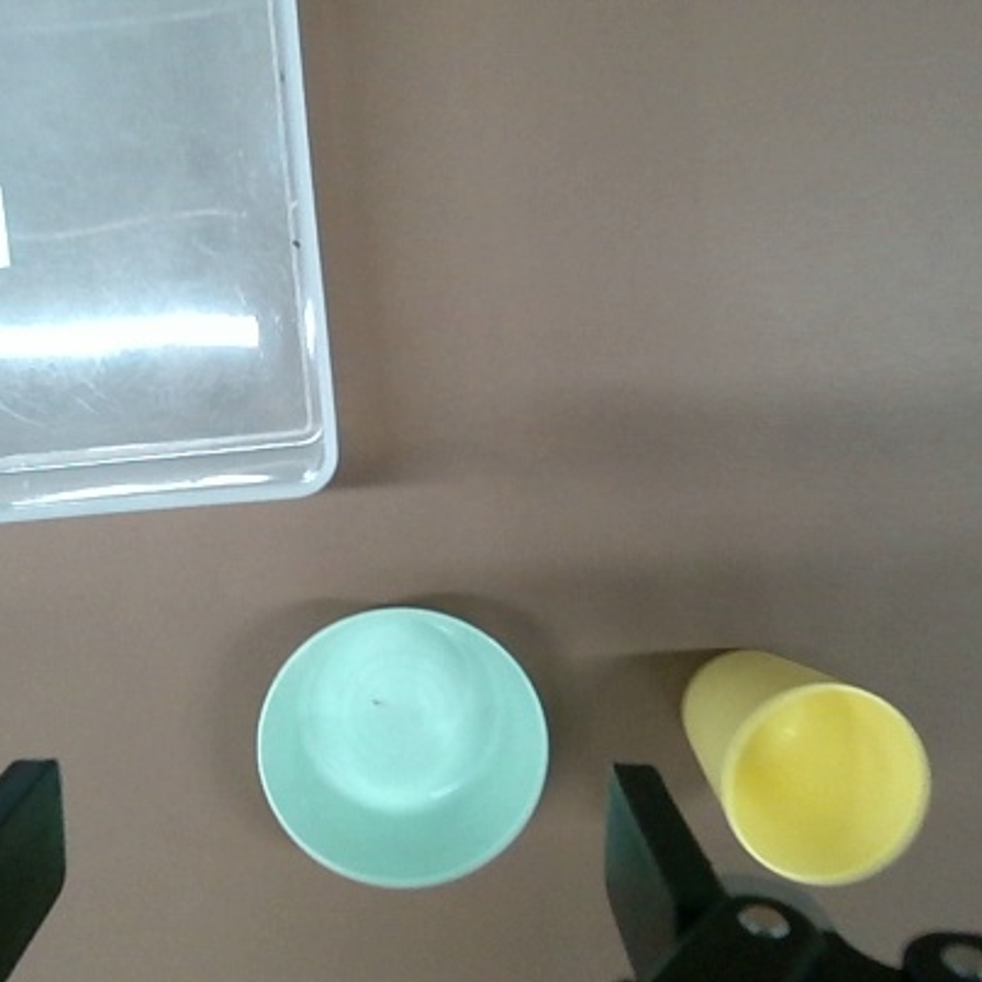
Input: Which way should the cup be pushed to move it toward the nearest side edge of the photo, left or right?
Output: Right
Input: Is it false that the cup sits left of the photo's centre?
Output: Yes
